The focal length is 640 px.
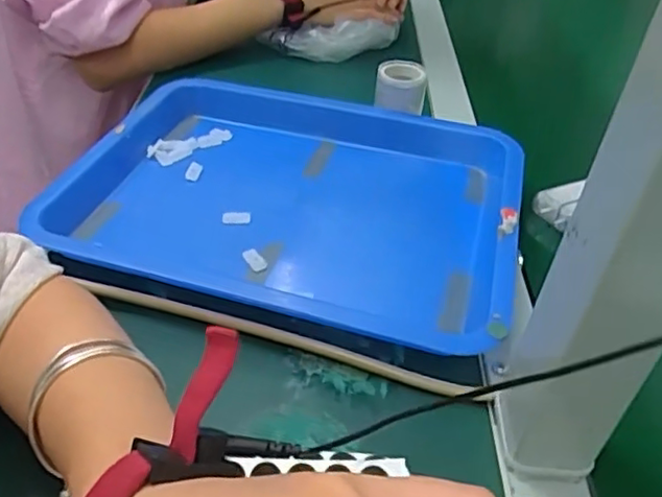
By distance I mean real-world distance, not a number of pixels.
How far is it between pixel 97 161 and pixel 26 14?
294 mm

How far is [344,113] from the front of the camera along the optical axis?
0.566m

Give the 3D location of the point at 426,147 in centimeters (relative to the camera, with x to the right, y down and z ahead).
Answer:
(8.3, -8.9, 56.2)

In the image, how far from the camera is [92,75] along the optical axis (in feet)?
2.139

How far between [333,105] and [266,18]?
0.205m

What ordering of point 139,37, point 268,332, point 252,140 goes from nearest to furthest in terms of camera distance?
point 268,332 → point 252,140 → point 139,37

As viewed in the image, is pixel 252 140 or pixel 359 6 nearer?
pixel 252 140

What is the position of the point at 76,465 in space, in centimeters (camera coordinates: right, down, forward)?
(-9.6, 8.1, 24.1)

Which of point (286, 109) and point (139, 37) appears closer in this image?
point (286, 109)

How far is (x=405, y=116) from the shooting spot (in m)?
0.562

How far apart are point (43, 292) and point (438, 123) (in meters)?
0.367

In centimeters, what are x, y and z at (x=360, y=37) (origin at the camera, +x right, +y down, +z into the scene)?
(3.3, -23.4, 69.6)

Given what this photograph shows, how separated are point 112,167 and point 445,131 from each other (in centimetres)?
28.3

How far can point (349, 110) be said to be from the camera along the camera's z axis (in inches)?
22.23

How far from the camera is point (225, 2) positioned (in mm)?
684

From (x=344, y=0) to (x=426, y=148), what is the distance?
9.83 inches

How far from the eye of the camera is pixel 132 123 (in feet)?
1.731

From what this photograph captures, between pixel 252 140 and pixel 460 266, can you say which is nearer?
pixel 460 266

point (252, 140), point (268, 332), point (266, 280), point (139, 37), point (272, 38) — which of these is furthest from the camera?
point (272, 38)

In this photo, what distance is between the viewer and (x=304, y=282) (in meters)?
0.464

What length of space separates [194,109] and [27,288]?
1.071 ft

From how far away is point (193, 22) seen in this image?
2.220ft

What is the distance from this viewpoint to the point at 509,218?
45.2 cm
